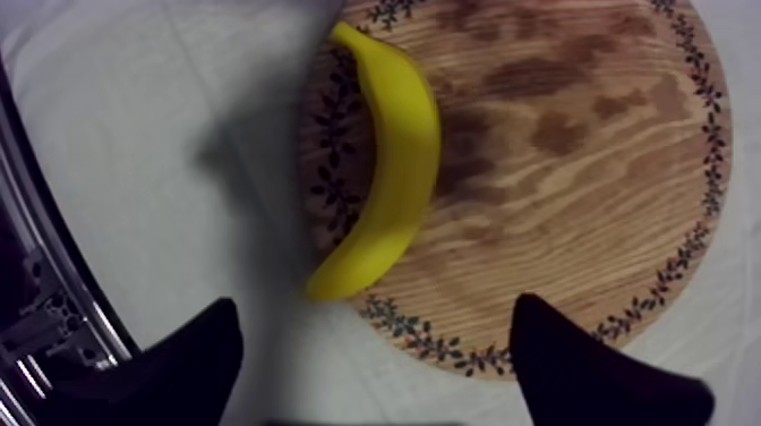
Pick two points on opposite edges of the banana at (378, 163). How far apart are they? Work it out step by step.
Actual size ≈ 12.4 cm
Edge pixels: (367, 287), (390, 46)
Apparent size = √((390 - 367)² + (287 - 46)²) = 242 px
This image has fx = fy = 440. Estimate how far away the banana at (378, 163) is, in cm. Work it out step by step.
Distance from the camera = focal length · actual size / apparent size = 440 · 12.4 / 242 = 22.5 cm
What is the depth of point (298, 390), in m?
0.286
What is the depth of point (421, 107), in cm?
20.9
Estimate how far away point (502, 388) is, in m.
0.303
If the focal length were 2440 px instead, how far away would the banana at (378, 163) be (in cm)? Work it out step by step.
Distance from the camera = focal length · actual size / apparent size = 2440 · 12.4 / 242 = 125.0 cm
